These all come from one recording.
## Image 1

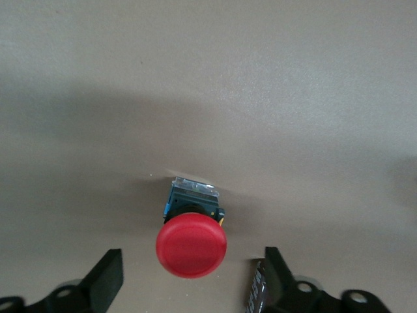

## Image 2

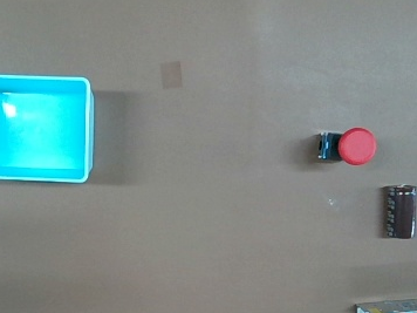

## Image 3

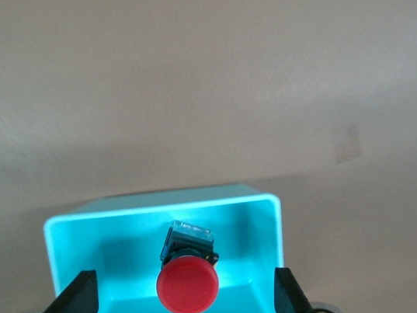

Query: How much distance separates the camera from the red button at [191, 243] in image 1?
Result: 13.4 cm.
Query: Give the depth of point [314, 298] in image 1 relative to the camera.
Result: It's roughly 9.8 cm from the lens.
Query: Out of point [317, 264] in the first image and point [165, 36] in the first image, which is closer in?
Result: Point [165, 36] in the first image is in front.
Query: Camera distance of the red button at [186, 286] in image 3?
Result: Its depth is about 17.7 cm.
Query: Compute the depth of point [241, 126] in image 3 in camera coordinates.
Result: It's roughly 25.0 cm from the lens.
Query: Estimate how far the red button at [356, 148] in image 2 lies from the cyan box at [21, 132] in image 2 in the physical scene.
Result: Roughly 37.7 cm in a straight line.
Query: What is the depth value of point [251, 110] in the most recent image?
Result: Estimated at 24.9 cm.
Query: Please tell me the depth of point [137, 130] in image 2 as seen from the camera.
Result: It's roughly 54.1 cm from the lens.
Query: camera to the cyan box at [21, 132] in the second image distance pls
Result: It's roughly 52.8 cm from the lens.
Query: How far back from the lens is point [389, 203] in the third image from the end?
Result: 22.6 cm.
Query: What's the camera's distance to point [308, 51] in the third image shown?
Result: 24.8 cm, roughly.
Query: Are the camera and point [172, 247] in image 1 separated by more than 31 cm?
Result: no
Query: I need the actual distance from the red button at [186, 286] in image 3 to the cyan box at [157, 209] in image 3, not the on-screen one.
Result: The distance is about 4.9 cm.
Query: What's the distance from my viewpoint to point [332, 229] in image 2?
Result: 56.6 cm or so.
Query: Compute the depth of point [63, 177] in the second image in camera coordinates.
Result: Close to 48.1 cm.
